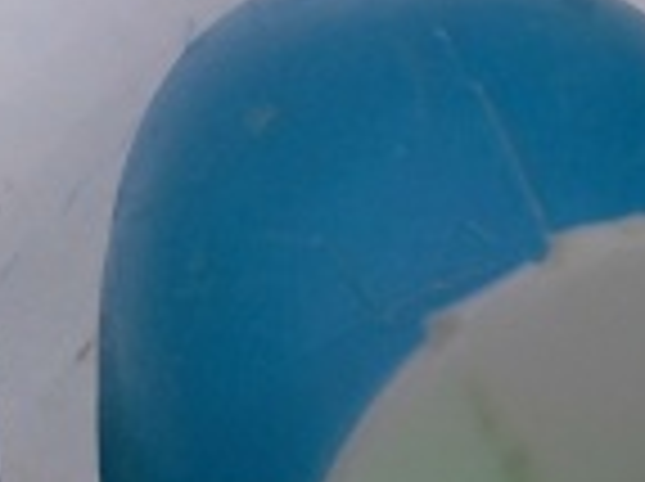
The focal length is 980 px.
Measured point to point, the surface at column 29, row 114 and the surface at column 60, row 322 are 0.049 metres apart.
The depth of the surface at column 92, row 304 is 0.223 metres.
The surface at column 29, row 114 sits 0.233 metres from the camera.
